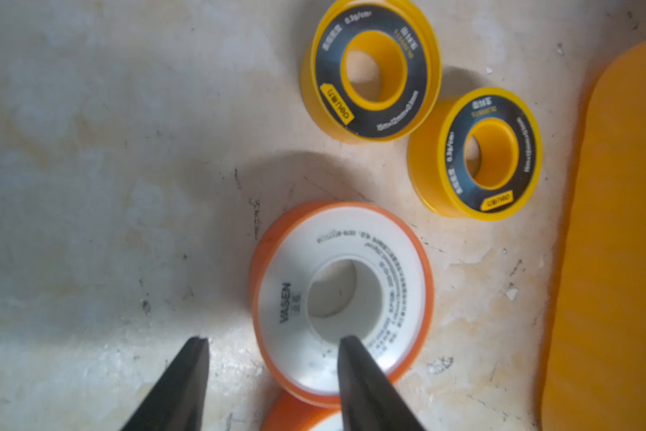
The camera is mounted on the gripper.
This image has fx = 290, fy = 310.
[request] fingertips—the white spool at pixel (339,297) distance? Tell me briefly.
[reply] Estimated at 0.048 meters.
